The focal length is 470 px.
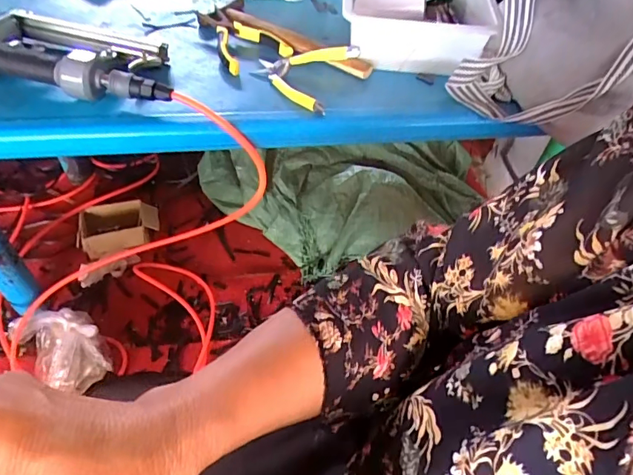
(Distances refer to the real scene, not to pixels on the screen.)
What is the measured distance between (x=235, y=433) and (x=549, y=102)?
510 mm

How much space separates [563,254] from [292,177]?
3.052 feet

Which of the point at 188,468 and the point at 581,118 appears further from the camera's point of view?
the point at 581,118

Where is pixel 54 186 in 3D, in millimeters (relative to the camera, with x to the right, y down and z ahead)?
(-695, -136, 1209)

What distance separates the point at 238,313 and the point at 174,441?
81.4 cm

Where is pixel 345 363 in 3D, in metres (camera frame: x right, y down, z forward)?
(0.016, 0.069, 0.258)

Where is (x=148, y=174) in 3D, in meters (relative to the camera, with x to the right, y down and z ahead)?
(-0.452, -0.168, 1.236)

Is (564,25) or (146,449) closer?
(146,449)

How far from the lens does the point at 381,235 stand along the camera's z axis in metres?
1.088

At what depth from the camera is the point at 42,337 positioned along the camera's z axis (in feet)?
2.624

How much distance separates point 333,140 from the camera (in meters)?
0.590

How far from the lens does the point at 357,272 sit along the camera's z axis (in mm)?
291

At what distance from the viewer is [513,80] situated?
1.905ft

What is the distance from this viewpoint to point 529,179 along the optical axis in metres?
0.258

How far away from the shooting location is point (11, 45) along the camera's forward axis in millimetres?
566

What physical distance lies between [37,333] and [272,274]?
476 millimetres

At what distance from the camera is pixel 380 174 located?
3.348ft

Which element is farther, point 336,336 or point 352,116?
point 352,116

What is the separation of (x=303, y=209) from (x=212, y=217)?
25.3cm

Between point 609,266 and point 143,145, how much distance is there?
505mm

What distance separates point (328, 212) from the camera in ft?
3.539

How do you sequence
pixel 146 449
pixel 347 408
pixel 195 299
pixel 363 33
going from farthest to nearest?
1. pixel 195 299
2. pixel 363 33
3. pixel 347 408
4. pixel 146 449

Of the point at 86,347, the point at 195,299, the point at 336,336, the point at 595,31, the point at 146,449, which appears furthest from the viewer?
the point at 195,299
